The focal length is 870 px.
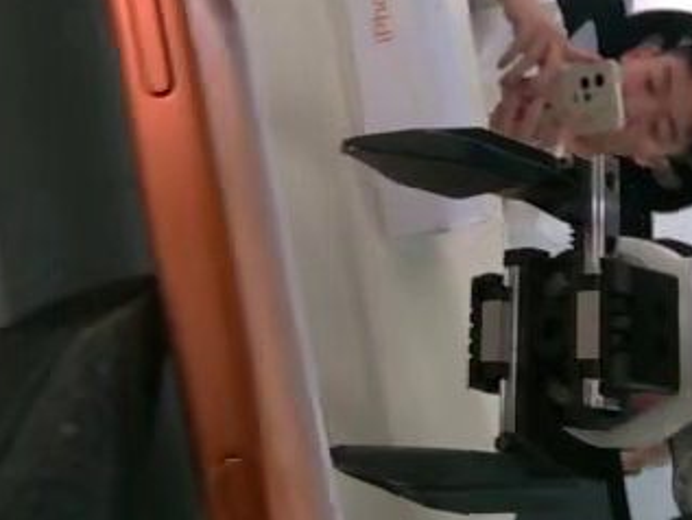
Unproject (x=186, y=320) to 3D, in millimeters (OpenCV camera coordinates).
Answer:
(-15, 6, 83)

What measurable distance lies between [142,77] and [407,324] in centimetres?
28.4

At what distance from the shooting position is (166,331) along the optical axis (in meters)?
0.086

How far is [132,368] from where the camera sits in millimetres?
81

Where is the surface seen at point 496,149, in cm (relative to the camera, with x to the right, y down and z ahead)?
(4.2, -3.1, 24.0)

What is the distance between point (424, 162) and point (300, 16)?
83mm

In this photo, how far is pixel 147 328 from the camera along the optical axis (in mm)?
84

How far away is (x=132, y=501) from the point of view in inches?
3.19

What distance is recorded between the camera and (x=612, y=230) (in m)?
0.238

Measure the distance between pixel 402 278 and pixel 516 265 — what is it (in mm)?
118

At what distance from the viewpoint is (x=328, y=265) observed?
0.923 ft

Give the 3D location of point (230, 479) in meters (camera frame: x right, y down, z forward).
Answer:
(-0.011, 0.022, 0.086)

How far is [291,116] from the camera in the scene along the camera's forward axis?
0.271 m

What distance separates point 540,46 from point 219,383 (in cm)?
86.8

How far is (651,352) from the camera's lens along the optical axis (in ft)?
0.757

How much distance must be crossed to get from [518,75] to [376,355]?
647mm

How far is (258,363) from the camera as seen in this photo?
8.7 centimetres
